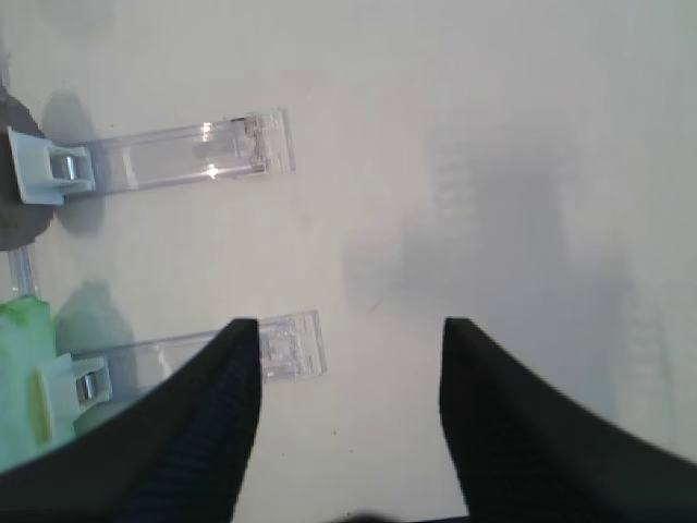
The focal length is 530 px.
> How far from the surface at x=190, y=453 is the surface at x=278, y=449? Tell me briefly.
Around 27 cm, point to point.
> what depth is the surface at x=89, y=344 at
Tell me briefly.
33 cm from the camera.
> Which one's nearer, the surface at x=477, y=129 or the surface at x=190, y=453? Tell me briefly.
The surface at x=190, y=453, by the look of it.
